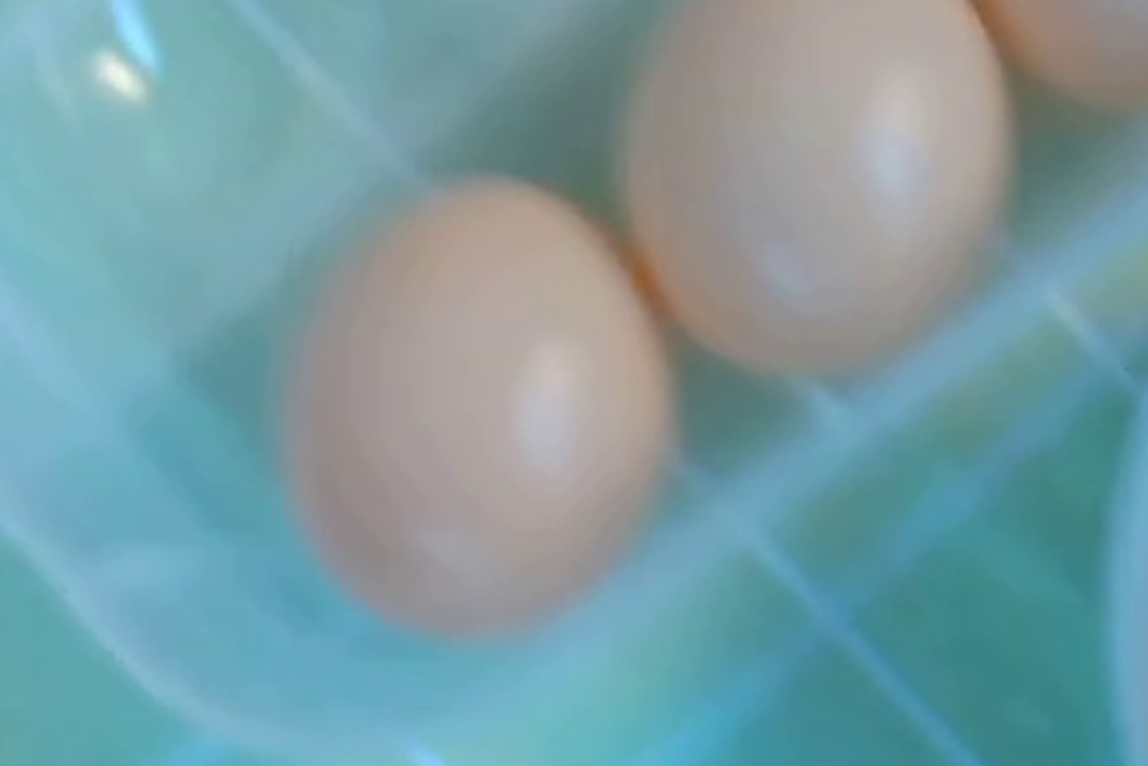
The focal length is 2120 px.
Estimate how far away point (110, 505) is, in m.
0.27
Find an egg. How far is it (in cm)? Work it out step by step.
Pixel: (481, 386)
Endpoints: (307, 526), (642, 303)
Apparent size = √((642 - 307)² + (526 - 303)²) = 402 px
True size ≈ 4.4 cm
Distance from the camera = focal length · true size / apparent size = 2120 · 4.4 / 402 = 23.2 cm
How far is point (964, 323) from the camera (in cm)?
27.0
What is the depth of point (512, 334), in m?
0.23
